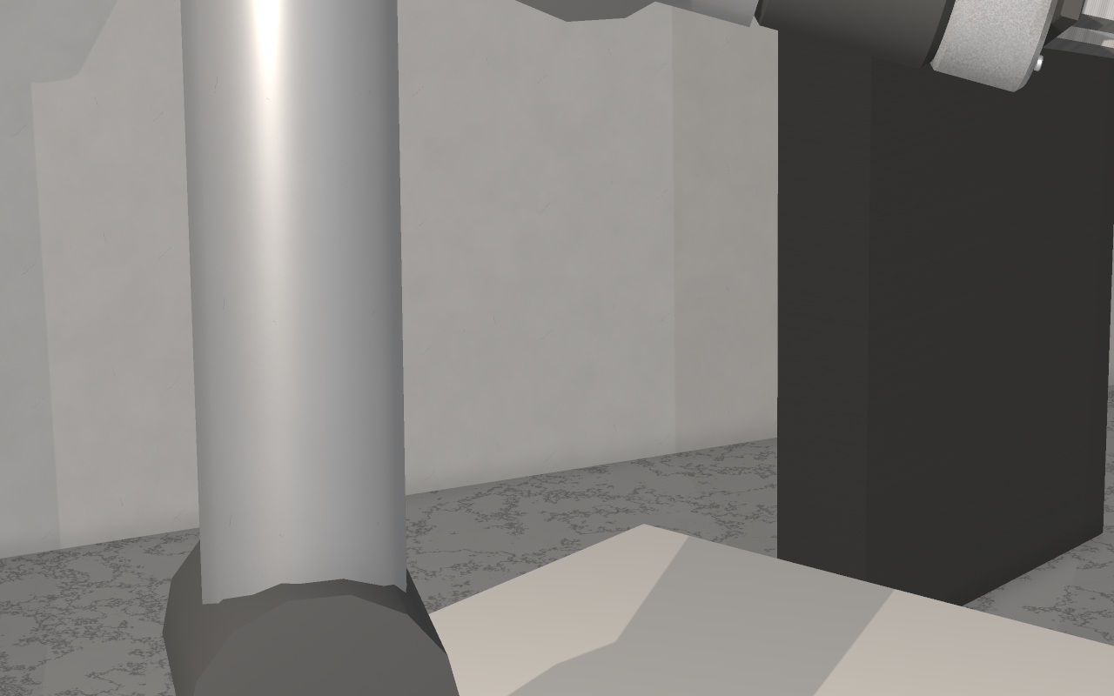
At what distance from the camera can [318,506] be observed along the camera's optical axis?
856 millimetres

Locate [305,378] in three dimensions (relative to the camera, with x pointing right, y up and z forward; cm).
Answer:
(-7.3, -0.9, 84.5)

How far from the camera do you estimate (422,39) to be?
4.174 m

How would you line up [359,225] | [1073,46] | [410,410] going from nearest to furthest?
[359,225] → [1073,46] → [410,410]

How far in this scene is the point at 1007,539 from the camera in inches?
154.11

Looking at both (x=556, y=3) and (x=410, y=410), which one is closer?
(x=556, y=3)

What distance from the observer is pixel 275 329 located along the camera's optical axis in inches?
33.09

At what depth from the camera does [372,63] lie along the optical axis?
2.726 feet

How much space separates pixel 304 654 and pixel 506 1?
11.192ft

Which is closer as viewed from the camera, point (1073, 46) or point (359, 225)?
point (359, 225)

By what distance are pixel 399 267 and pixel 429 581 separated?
314.9cm

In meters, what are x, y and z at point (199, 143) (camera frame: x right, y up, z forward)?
(-0.103, 0.059, 0.838)

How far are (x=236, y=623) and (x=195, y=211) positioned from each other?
121 millimetres

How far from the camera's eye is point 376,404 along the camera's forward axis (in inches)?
33.77

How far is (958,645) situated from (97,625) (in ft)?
8.458

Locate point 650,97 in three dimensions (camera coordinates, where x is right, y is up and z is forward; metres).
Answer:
(0.139, 0.374, 4.344)

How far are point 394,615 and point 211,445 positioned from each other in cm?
7.4

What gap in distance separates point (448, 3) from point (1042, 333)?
974 millimetres

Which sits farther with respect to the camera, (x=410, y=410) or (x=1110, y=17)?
(x=410, y=410)

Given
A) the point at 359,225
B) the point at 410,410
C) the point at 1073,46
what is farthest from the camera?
the point at 410,410

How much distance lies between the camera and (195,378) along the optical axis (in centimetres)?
86.7

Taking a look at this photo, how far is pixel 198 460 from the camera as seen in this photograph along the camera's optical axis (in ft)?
2.866

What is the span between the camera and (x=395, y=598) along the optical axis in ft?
2.842
